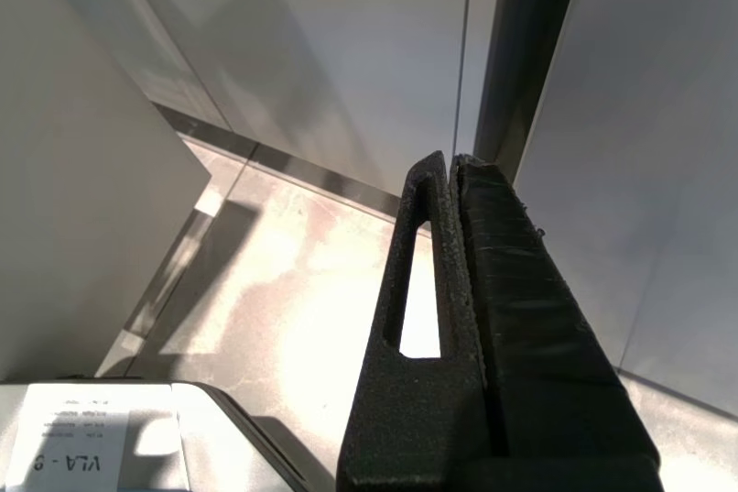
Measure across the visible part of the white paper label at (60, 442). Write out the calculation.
Actual size ~ 10.2 cm
Opposite edges: (15, 441), (124, 445)
Size in the image = sqrt((124 - 15)**2 + (445 - 441)**2) = 109 px
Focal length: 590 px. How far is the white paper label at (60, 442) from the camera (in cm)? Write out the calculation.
Distance = focal length * actual size / size in the image = 590 * 10.2 / 109 = 55.2 cm
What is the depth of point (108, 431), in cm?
53.5
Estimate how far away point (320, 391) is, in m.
0.791
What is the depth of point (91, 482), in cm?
51.7
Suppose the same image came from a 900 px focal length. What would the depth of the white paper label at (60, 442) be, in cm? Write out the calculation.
Distance = focal length * actual size / size in the image = 900 * 10.2 / 109 = 84.2 cm
